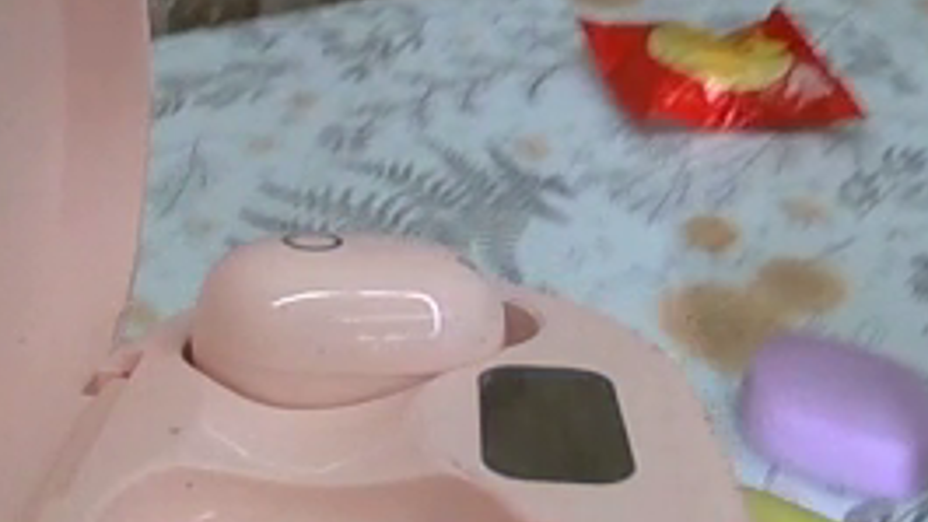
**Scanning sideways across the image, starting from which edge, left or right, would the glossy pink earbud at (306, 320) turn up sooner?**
Left

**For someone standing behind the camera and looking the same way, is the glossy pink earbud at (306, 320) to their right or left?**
Left

